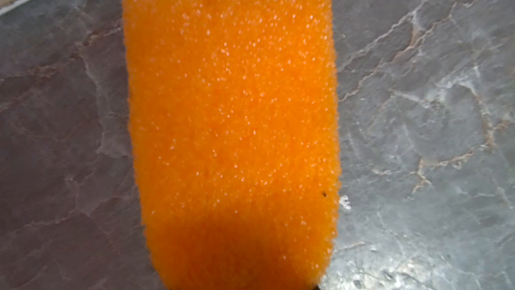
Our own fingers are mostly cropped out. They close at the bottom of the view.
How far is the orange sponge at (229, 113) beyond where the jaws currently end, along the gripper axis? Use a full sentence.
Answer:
The fingertips would come level with the orange sponge at (229, 113) after a forward move of 1.7 centimetres.
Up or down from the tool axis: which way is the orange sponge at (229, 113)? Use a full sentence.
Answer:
In the end effector's frame, the vertical direction toward the orange sponge at (229, 113) is up.
